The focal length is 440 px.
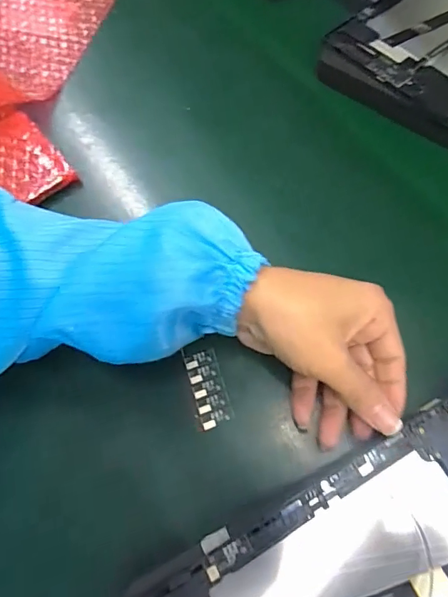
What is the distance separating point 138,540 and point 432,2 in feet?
1.658

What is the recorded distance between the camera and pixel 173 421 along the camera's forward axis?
11.42 inches

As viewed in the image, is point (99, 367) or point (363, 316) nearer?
point (363, 316)

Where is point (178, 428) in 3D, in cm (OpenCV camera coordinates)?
(-2.7, 8.1, 28.8)

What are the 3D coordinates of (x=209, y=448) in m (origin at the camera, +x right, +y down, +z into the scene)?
(-0.007, 0.092, 0.280)

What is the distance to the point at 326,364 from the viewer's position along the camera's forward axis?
23.3 centimetres

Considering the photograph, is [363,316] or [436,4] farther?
[436,4]

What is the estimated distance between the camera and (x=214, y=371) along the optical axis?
0.977ft

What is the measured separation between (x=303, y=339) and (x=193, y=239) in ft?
0.260

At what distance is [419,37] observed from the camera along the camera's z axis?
1.212 ft

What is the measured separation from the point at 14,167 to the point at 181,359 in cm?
21.4

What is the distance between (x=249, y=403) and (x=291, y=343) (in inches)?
2.85

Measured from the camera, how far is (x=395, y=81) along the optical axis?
348mm

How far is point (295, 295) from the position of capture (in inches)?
9.15

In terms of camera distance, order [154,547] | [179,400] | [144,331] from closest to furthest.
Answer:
[144,331] → [154,547] → [179,400]

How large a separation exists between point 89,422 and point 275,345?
0.139 meters

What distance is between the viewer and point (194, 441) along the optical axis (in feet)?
0.930

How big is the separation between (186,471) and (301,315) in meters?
0.123

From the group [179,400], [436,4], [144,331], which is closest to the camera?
[144,331]

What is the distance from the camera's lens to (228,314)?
0.237 meters

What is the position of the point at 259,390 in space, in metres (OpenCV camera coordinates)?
(0.024, 0.059, 0.288)

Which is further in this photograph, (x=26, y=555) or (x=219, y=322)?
(x=26, y=555)

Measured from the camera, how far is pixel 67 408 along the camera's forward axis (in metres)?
0.303
